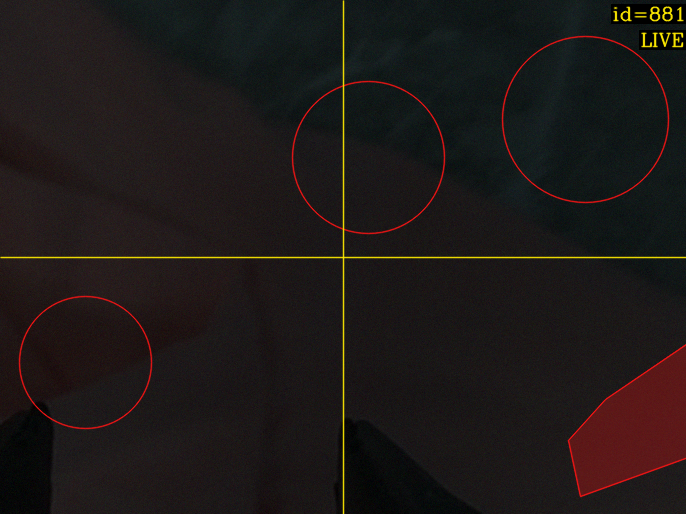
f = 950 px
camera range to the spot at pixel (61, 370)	24 centimeters
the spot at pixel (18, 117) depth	24 centimeters
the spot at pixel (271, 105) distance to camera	25 centimeters
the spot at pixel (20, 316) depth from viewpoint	23 centimeters
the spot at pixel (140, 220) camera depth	24 centimeters
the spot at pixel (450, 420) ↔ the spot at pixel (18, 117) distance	14 centimeters
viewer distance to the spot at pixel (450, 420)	27 centimeters
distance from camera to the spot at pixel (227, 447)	26 centimeters
